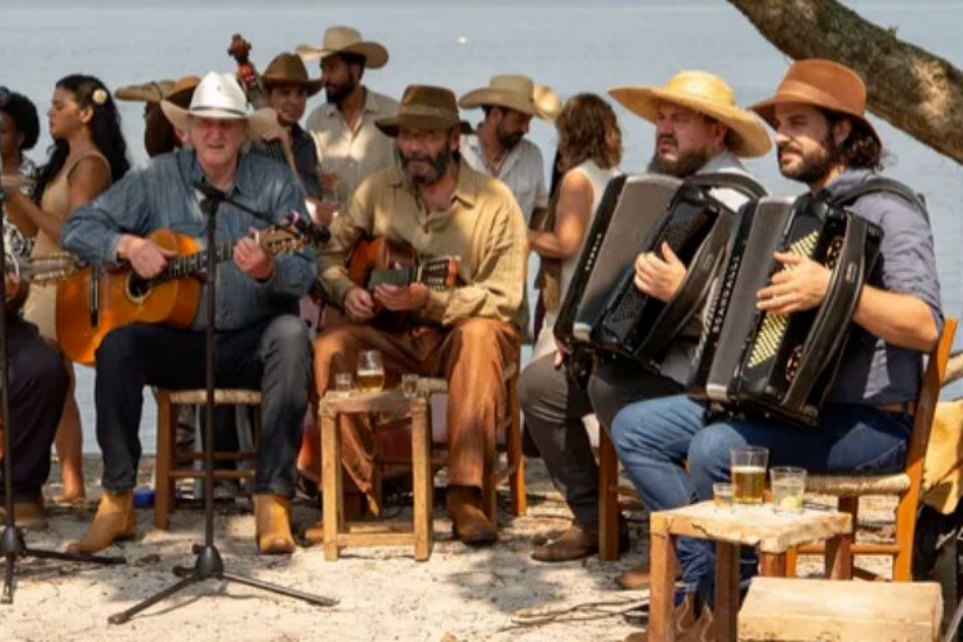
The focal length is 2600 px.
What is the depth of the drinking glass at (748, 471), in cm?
628.9
